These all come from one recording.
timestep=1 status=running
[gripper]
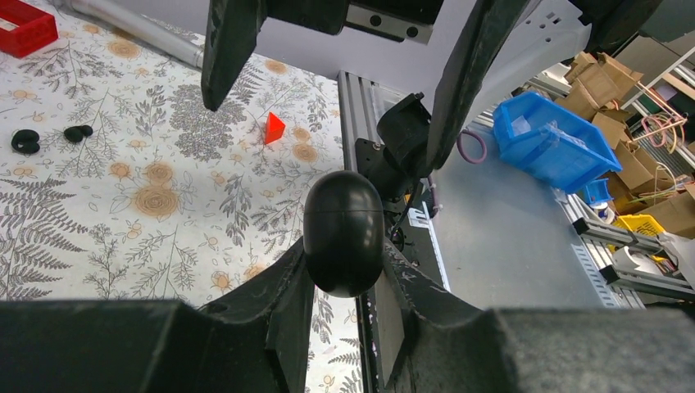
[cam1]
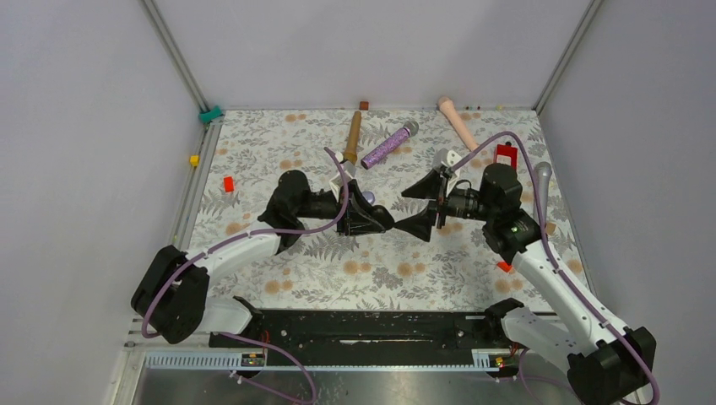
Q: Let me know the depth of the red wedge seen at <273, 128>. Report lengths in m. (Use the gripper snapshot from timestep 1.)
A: 0.507 m
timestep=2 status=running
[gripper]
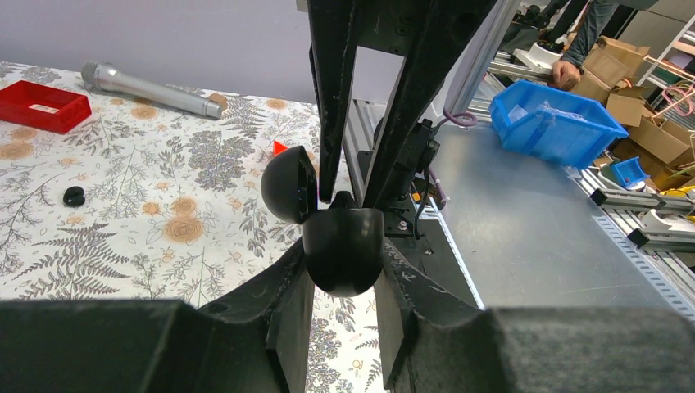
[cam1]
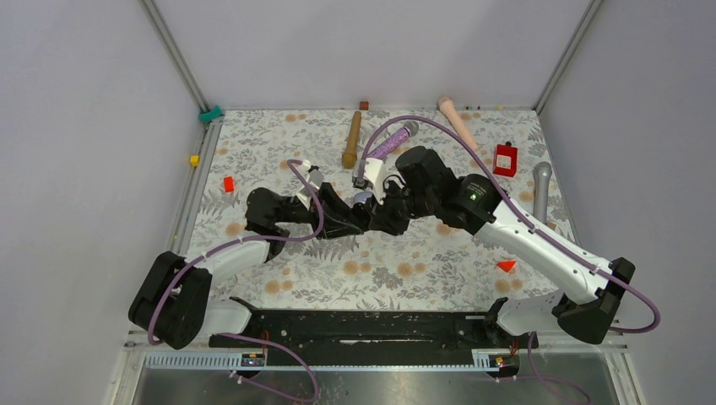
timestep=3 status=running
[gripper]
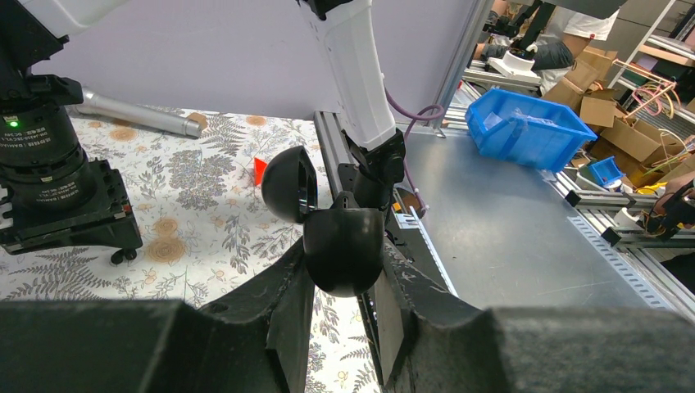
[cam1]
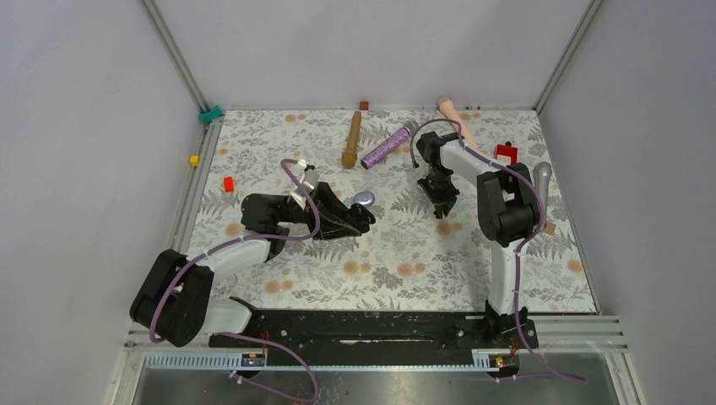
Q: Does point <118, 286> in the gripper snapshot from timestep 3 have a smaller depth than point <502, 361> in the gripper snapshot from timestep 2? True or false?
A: false
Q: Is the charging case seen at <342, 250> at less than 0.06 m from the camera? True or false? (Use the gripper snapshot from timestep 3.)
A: false
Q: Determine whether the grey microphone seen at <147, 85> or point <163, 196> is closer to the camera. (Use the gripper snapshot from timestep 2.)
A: point <163, 196>
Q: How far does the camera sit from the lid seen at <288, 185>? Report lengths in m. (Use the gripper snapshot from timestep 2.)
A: 0.102 m
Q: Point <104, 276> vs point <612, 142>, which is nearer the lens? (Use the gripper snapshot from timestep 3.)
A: point <104, 276>
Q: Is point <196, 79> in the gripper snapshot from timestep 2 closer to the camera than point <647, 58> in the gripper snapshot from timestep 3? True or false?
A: true
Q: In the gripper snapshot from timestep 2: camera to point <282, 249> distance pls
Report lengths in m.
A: 0.450 m
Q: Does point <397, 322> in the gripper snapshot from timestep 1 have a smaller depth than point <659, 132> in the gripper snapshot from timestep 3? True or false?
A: true
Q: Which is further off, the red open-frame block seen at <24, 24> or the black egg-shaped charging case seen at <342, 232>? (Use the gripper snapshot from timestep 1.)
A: the red open-frame block
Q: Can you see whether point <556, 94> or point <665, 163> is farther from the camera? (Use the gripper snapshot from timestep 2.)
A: point <665, 163>
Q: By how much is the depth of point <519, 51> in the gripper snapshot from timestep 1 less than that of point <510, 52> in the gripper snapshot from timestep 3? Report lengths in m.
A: 0.902 m
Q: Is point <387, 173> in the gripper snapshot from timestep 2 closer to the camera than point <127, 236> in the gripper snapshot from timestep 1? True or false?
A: true
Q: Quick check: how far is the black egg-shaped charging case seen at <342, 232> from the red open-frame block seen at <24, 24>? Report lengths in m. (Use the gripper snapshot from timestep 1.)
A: 0.550 m
